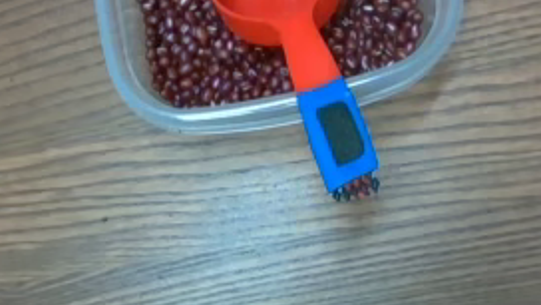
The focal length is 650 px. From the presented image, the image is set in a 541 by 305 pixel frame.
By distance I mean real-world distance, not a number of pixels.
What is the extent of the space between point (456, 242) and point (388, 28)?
0.374ft

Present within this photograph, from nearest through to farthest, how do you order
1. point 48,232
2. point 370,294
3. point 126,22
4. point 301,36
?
point 301,36, point 126,22, point 370,294, point 48,232

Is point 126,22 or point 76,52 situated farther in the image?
point 76,52

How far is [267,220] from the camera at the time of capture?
13.81 inches

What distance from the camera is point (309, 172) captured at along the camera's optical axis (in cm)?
35.2

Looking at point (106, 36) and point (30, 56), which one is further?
point (30, 56)

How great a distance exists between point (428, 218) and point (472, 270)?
0.113ft

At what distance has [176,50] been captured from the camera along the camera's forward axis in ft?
1.086

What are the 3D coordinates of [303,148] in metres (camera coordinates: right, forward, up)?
(0.017, 0.354, 0.002)

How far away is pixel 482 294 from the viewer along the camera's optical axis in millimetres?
334

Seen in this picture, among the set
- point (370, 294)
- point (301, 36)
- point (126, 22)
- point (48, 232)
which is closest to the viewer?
point (301, 36)

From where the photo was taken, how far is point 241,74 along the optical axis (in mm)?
331

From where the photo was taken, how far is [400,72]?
285 millimetres

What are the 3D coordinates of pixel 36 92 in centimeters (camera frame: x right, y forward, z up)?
(-13.7, 37.5, 3.5)

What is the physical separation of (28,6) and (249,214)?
0.181 metres

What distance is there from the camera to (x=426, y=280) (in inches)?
13.30

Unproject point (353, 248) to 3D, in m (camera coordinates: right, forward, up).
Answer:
(0.043, 0.344, -0.051)

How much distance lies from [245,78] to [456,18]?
0.104m

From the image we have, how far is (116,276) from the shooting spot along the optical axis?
1.163 feet

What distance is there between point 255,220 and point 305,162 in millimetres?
41

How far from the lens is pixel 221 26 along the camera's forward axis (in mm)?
334

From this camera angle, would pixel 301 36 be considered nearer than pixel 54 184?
Yes

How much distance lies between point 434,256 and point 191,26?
17.2 centimetres
